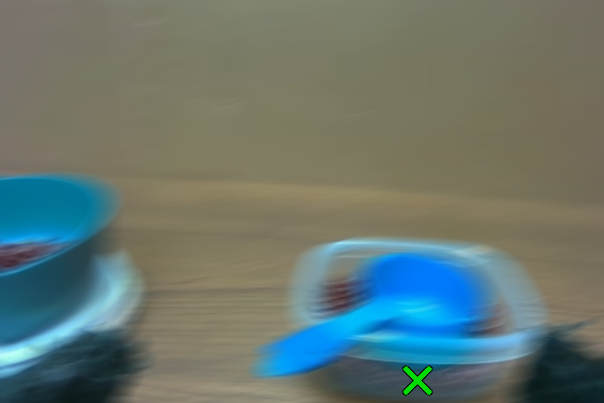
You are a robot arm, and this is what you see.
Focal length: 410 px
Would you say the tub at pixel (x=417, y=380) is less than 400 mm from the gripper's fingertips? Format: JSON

{"value": true}

